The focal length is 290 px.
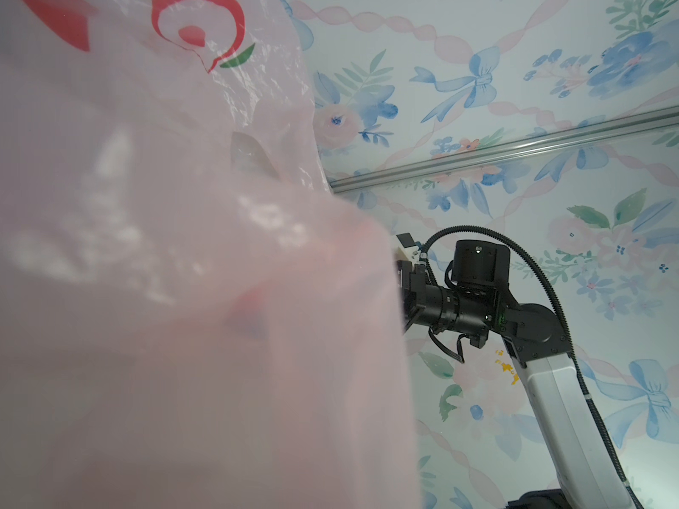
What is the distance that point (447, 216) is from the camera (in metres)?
0.826

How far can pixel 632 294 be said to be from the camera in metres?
0.667

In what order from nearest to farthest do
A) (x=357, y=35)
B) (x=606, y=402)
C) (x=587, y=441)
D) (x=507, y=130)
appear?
(x=587, y=441) → (x=357, y=35) → (x=606, y=402) → (x=507, y=130)

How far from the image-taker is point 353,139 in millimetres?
733

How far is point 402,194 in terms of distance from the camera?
0.877m

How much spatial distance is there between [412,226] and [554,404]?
21.71 inches

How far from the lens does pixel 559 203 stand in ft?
2.475

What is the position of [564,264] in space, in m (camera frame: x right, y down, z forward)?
(0.534, 0.024, 0.718)

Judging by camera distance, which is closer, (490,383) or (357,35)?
(357,35)

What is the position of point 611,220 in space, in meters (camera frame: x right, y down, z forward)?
(0.632, -0.073, 0.714)

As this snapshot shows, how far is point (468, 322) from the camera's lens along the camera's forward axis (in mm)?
396

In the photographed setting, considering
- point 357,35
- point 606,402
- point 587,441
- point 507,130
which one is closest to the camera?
point 587,441

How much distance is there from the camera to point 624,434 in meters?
0.612

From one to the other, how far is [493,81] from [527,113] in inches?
5.97

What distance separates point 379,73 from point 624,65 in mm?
469

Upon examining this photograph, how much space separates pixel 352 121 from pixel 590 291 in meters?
0.654

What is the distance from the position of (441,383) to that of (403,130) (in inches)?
23.47

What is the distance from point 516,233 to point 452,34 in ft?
1.559

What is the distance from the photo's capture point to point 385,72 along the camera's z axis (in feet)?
1.844

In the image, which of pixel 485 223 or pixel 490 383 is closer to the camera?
pixel 490 383

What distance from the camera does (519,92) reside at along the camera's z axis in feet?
2.091

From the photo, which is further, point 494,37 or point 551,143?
point 551,143

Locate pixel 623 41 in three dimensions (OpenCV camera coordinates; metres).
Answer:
(0.495, -0.349, 0.548)
